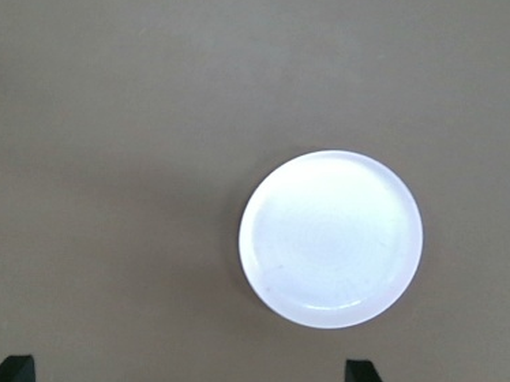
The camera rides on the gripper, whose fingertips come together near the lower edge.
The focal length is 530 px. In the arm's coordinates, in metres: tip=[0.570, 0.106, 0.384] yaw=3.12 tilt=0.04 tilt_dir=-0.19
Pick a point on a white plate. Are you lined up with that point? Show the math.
White plate: pixel (330, 232)
Spot straight below the gripper: (229, 196)
Offset right in the image ≈ 0.105 m
Offset up in the image ≈ -0.038 m
Image right, in the arm's axes = (cos(yaw), sin(yaw)) = (cos(3.12), sin(3.12)) = (-1.000, 0.022)
Image up, in the arm's axes = (-sin(yaw), cos(yaw)) = (-0.022, -1.000)
Move = offset right × image right + offset up × image up = 0.105 × (-1.000, 0.022) + (-0.038) × (-0.022, -1.000) = (-0.104, 0.040) m
Target = tip + move = (0.570, 0.106) + (-0.104, 0.040) = (0.466, 0.146) m
Distance to move = √((-0.104)² + 0.040²) = 0.111 m
Lined up (within 0.02 m)? 0.111 ≥ 0.02, so no
